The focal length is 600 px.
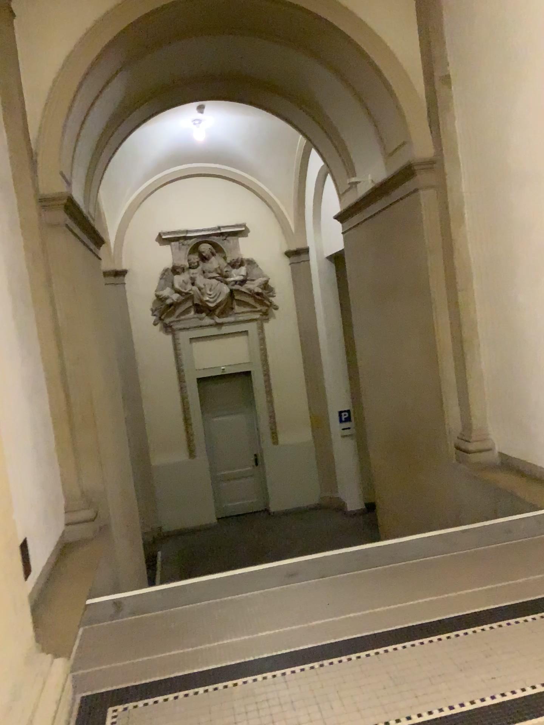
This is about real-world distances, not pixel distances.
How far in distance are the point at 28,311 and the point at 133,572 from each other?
85.9 inches

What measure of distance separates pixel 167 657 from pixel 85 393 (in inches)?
101

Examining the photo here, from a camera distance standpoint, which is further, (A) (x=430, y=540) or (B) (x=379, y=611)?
(A) (x=430, y=540)

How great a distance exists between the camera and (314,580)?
325cm

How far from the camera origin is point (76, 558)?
4.11 metres

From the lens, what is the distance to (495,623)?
261cm

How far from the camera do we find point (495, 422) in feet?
16.3

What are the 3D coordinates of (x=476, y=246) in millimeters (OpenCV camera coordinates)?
(1595, -841, 4680)

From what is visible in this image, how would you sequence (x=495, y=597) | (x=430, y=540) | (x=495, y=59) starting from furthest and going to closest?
1. (x=495, y=59)
2. (x=430, y=540)
3. (x=495, y=597)

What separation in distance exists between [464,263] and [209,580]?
3.16 meters

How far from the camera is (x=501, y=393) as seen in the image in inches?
191

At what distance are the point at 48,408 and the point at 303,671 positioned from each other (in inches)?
106

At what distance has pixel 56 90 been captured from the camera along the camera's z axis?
4.59 meters

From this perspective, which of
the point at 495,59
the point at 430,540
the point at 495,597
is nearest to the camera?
the point at 495,597

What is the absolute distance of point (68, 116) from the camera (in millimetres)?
4691

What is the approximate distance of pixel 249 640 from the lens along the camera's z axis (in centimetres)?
270

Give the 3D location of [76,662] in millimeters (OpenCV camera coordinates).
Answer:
(-881, 1398, 2730)

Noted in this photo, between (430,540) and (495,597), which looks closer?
(495,597)

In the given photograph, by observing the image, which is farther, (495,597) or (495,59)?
(495,59)

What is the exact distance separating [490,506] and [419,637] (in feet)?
8.01

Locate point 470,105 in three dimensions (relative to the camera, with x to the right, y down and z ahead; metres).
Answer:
(1.50, -1.88, 4.53)

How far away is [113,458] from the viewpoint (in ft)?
16.3

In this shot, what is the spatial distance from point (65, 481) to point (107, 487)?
1.40 feet
